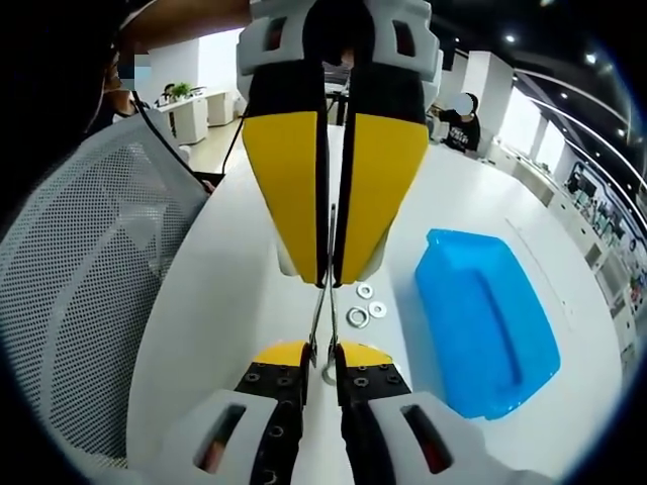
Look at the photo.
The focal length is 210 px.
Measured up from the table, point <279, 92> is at 5.9 in.
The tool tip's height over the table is 0.9 in.
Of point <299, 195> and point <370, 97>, point <299, 195> is lower.
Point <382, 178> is 5.2 in above the table.
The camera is 6.1 in above the table.
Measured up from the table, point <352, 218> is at 4.8 in.
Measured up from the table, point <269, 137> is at 5.4 in.
